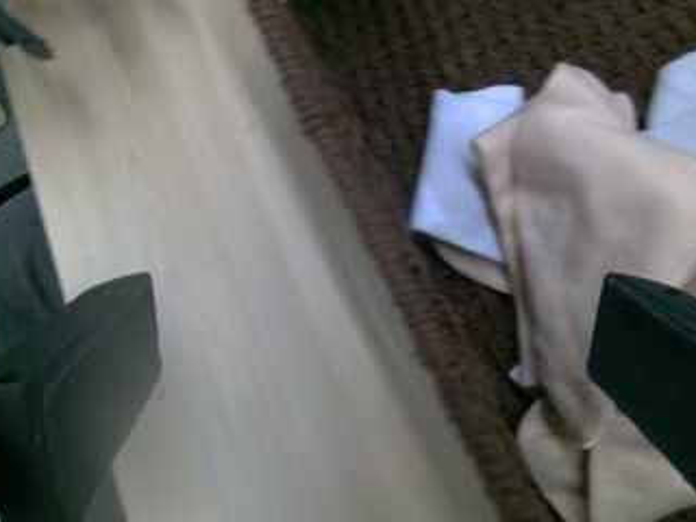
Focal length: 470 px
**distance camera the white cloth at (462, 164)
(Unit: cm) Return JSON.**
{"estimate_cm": 22.7}

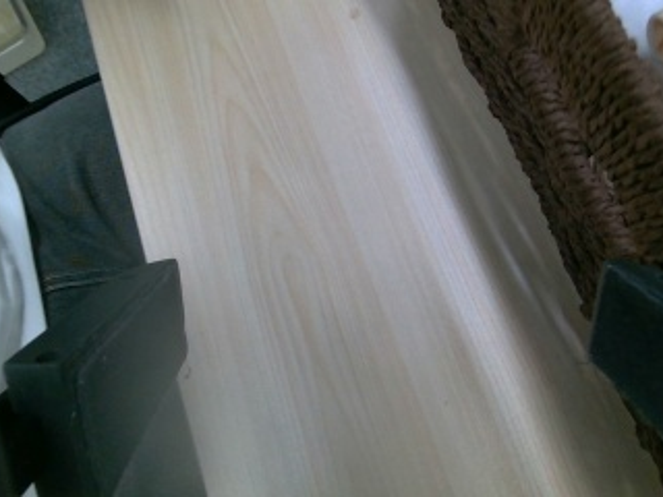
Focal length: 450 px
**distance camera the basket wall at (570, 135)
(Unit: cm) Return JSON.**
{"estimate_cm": 14.1}

